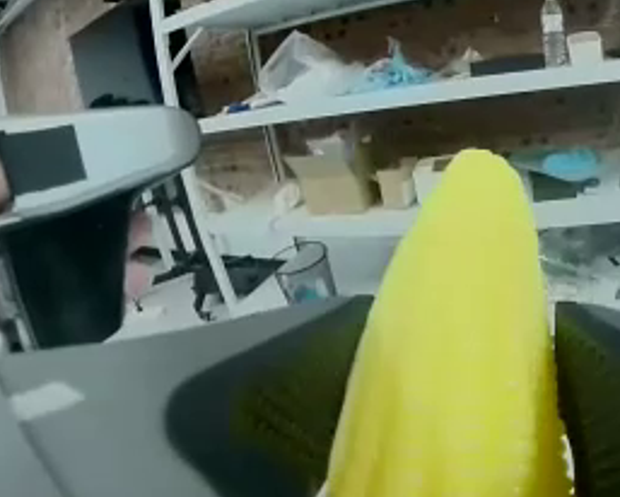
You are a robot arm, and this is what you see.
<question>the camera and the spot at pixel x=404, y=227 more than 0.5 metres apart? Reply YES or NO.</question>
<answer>YES.</answer>
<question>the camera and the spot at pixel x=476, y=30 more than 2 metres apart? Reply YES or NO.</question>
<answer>NO.</answer>
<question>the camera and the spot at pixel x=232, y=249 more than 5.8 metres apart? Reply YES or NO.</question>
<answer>NO.</answer>
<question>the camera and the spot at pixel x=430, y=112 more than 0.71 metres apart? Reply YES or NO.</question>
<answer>YES.</answer>
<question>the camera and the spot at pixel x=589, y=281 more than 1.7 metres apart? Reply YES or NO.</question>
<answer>NO.</answer>
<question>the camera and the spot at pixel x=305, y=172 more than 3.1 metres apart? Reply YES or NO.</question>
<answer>NO.</answer>
